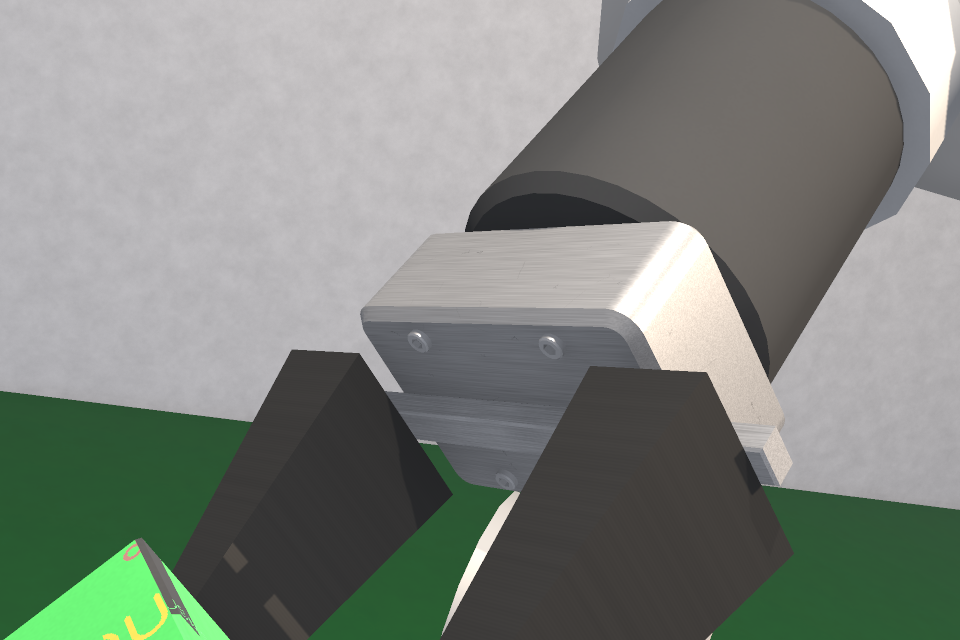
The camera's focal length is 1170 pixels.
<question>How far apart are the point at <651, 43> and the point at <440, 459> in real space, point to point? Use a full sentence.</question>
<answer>The distance separating the point at <651, 43> and the point at <440, 459> is roughly 3.25 meters.</answer>
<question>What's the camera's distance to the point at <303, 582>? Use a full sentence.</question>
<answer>In this image, the depth of the point at <303, 582> is roughly 0.22 meters.</answer>
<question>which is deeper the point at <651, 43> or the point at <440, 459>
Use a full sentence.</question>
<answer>Comparing how far the point at <651, 43> and the point at <440, 459> are from the camera, the farther is the point at <440, 459>.</answer>
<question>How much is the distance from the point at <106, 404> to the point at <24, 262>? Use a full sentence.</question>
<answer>A string stretched from the point at <106, 404> to the point at <24, 262> would measure 0.45 meters.</answer>
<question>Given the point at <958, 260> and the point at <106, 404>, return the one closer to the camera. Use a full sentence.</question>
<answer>Of the two, the point at <958, 260> and the point at <106, 404>, the one nearest the camera is the point at <106, 404>.</answer>
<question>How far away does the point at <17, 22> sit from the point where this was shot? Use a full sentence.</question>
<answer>Seen from the camera, the point at <17, 22> lies at a depth of 2.84 meters.</answer>
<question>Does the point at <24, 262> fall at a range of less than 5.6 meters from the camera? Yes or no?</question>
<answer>yes</answer>
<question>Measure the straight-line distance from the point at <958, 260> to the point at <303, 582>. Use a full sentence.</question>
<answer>Measured point to point, the point at <958, 260> and the point at <303, 582> are 3.95 meters apart.</answer>
